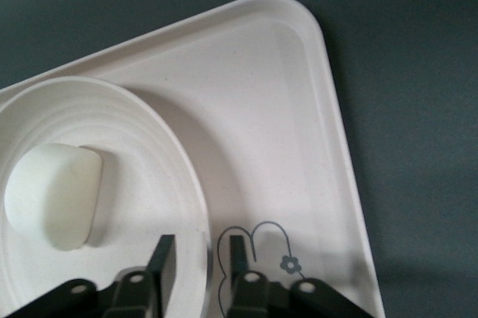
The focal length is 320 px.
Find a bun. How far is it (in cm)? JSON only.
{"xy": [57, 194], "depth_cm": 17.1}
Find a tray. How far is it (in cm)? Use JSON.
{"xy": [279, 111], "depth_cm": 17.1}
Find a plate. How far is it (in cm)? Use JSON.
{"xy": [148, 185], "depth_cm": 19.3}
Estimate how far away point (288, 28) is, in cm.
17.3
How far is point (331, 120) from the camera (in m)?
0.157
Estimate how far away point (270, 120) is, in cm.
17.2
